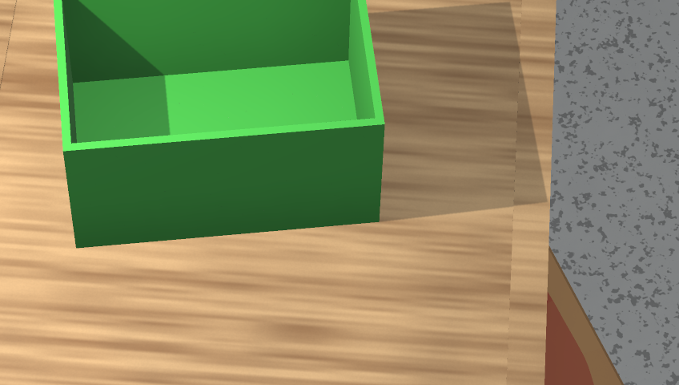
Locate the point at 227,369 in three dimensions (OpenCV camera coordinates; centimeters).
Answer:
(-4.6, 7.3, 100.7)

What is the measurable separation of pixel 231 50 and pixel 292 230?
89 mm

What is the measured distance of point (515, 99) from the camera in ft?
3.561

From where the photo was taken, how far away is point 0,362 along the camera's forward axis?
100.7 centimetres

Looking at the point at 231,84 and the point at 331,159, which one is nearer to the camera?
the point at 331,159

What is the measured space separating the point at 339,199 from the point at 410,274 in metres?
0.044

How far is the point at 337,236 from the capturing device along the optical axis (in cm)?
104.4

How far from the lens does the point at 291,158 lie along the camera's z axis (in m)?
1.000

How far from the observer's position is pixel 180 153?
98.9 centimetres

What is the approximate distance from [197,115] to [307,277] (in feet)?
0.311

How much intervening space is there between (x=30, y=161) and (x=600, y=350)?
1.310 feet

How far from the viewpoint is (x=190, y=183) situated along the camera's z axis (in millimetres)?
1007

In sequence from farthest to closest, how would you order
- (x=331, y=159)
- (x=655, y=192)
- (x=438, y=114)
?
(x=655, y=192) → (x=438, y=114) → (x=331, y=159)

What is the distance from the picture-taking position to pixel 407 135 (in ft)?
3.522

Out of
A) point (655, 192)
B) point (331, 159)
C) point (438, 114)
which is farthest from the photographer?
point (655, 192)

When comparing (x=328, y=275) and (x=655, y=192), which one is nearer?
(x=328, y=275)

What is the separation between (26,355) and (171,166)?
0.100 meters

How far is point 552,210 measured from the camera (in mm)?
2226

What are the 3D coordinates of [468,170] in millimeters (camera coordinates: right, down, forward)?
(56, -10, 1064)

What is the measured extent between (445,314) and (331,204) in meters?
0.067

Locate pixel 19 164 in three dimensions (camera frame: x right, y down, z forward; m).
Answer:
(-0.139, -0.012, 1.061)

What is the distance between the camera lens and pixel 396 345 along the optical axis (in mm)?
1015
